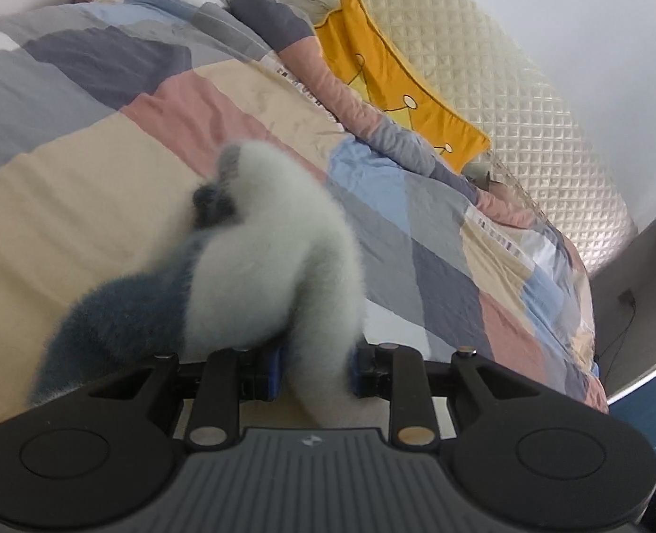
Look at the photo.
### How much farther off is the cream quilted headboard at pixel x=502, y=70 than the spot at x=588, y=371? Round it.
0.12 metres

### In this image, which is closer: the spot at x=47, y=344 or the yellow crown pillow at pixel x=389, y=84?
the spot at x=47, y=344

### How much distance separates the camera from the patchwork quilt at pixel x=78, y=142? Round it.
0.22 metres

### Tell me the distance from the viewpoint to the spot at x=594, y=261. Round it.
1.27 metres

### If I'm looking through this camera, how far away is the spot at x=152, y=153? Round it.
0.28 metres

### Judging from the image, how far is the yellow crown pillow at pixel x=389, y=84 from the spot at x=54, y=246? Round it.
0.91 metres

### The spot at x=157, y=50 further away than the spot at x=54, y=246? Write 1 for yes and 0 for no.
1

